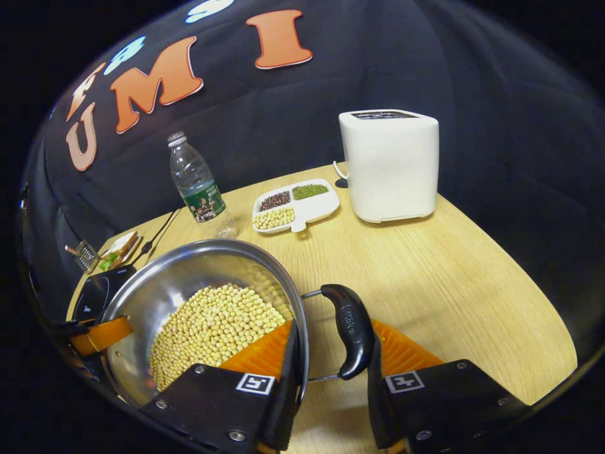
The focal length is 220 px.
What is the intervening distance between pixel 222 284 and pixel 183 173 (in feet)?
0.596

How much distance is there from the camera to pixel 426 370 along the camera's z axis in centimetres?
5.6

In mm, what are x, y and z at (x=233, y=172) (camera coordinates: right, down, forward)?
(-204, -179, 574)

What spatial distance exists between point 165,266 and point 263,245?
146 millimetres

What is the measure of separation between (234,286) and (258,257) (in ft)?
0.241

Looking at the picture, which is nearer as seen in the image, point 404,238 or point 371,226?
point 404,238

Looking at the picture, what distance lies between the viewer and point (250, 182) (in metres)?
0.601

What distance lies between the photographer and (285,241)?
297 mm

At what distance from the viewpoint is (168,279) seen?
0.221 meters

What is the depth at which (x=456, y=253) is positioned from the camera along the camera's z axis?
0.193 metres

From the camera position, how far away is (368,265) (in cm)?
22.1

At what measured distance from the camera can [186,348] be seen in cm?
16.4

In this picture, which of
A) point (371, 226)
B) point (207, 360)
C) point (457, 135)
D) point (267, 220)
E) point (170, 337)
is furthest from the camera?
point (457, 135)

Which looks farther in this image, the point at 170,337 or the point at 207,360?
the point at 170,337

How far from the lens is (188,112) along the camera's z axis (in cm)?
44.4

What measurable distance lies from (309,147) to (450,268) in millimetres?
500

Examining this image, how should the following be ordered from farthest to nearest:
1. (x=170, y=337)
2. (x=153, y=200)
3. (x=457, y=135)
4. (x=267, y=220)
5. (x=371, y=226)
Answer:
(x=153, y=200), (x=457, y=135), (x=267, y=220), (x=371, y=226), (x=170, y=337)

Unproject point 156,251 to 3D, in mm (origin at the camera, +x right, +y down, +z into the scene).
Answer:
(-320, 58, 373)

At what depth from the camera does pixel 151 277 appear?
0.211 metres

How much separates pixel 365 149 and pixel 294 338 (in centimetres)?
21.0

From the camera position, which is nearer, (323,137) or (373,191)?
(373,191)

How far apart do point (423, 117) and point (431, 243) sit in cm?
18.0

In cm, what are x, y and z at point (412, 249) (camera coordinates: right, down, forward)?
(12.9, 3.0, 22.1)
